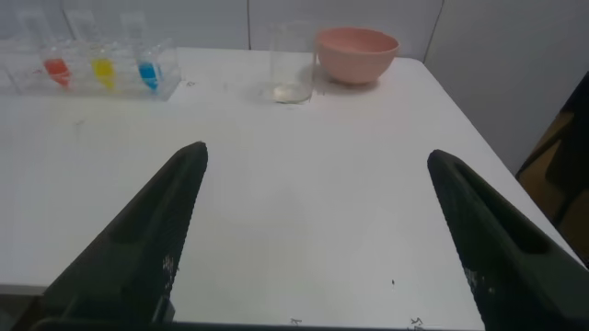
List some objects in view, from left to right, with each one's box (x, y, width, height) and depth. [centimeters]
- clear test tube rack: [0, 39, 181, 61], 50.4 cm
- test tube: [17, 1, 54, 88], 44.0 cm
- test tube: [65, 0, 51, 91], 47.4 cm
- test tube: [121, 0, 40, 92], 41.9 cm
- clear glass beaker: [271, 21, 46, 82], 45.4 cm
- pink bowl: [317, 28, 82, 57], 47.5 cm

